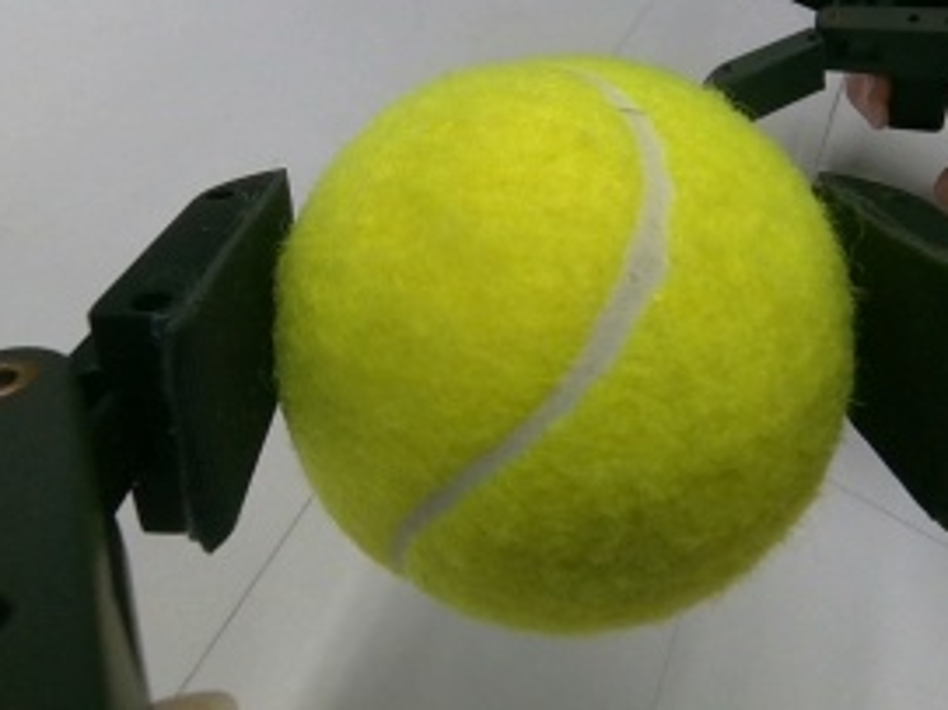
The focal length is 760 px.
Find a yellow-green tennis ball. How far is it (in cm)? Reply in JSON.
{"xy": [564, 330], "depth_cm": 7.1}
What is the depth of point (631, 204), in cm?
7.4
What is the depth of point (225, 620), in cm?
16.1
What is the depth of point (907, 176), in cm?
31.6
